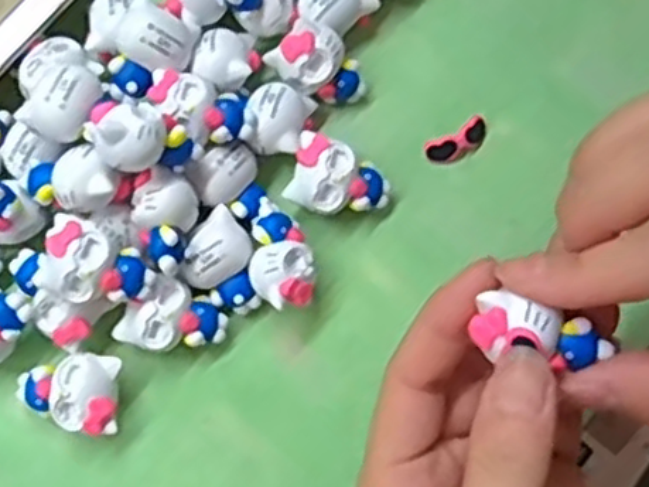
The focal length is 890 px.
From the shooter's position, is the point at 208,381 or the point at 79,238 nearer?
the point at 79,238

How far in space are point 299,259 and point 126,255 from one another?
0.181ft

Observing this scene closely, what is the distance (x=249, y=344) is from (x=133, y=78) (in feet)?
0.319

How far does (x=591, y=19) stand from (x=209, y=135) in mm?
152

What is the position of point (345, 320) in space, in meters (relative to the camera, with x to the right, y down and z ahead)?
(0.007, 0.027, 0.306)

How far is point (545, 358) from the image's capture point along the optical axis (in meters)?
0.212

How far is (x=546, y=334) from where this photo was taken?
0.214 meters

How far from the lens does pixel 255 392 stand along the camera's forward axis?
302 mm

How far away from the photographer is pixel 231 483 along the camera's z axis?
0.975ft

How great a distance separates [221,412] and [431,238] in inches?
3.71

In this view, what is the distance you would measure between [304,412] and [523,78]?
143 mm

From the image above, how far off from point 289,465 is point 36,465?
0.085 m

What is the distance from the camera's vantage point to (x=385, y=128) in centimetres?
31.9

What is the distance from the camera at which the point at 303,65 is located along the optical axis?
300 mm

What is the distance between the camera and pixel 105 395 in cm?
28.3

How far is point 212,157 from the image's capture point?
292mm

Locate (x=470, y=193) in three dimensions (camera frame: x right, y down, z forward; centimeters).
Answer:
(5.1, -1.8, 31.2)

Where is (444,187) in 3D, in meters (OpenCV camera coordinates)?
(0.042, -0.020, 0.313)

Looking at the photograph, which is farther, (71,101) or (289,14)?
(289,14)

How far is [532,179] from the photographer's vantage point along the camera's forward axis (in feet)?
1.014

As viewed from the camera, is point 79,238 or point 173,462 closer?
point 79,238
